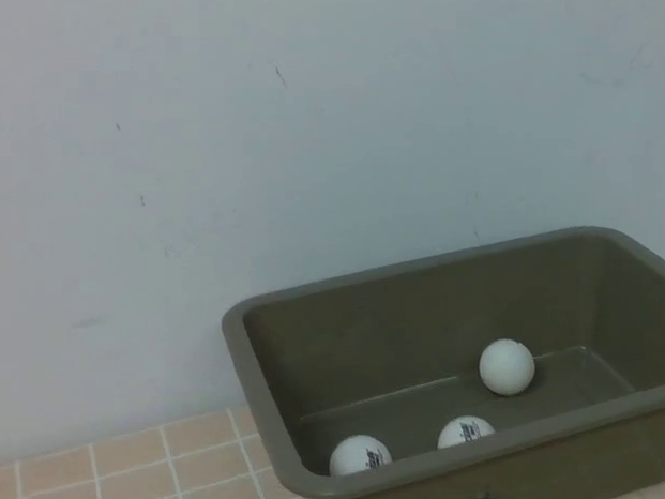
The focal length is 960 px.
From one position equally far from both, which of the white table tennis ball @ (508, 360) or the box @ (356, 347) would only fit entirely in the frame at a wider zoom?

the box

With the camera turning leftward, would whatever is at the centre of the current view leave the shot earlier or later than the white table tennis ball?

later

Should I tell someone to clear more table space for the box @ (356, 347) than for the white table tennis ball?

yes

